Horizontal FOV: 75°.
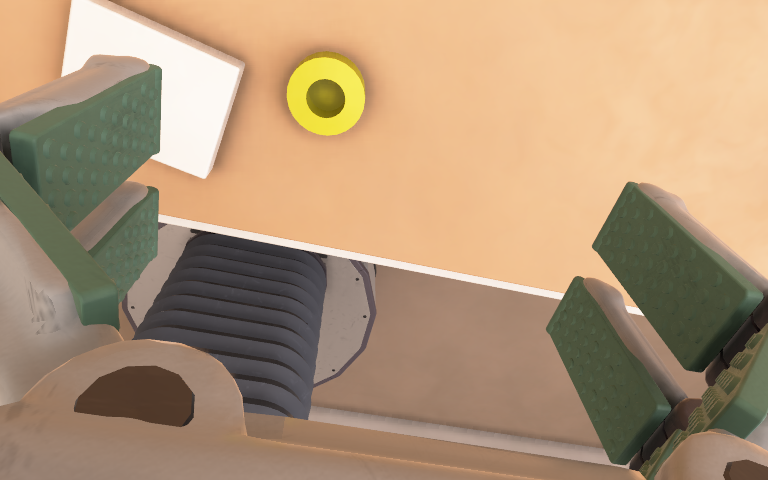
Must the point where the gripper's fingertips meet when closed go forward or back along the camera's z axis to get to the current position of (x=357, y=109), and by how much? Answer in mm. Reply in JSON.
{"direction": "forward", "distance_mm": 180}

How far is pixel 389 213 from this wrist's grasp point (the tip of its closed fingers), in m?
0.24

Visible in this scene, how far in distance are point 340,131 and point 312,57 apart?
4.7 centimetres

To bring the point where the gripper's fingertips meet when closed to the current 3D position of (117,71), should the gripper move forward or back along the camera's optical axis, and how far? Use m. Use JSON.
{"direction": "back", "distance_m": 0.033}

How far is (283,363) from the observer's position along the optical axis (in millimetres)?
796

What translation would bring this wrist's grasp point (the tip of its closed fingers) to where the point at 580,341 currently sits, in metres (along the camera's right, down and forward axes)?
(0.051, 0.032, 0.001)

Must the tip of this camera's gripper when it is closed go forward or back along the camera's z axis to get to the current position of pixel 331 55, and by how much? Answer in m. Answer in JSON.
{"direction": "forward", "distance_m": 0.170}

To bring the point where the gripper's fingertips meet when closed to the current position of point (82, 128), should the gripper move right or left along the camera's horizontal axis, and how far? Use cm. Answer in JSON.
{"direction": "left", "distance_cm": 4.9}

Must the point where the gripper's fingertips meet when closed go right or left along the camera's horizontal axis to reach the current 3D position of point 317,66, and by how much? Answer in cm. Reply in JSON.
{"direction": "left", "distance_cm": 4.0}

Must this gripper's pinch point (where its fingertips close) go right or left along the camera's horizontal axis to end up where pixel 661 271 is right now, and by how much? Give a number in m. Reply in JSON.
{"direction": "right", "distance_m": 0.059}

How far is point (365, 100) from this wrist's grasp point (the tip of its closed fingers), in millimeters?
214

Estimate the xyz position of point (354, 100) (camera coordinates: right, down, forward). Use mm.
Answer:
(-18, -86, 305)

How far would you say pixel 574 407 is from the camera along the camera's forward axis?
5.795ft

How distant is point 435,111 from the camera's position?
330 millimetres

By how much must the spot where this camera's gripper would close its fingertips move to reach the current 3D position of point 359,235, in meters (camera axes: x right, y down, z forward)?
(-0.019, 0.002, 0.249)

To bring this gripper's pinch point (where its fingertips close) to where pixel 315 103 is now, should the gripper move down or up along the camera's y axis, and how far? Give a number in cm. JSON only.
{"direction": "up", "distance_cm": 8.2}

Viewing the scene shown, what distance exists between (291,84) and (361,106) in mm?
44

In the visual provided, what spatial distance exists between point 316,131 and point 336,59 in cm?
4.6

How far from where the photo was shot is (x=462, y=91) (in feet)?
1.06

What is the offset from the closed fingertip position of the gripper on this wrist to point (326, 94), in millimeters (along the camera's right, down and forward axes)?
(-37, -87, 188)
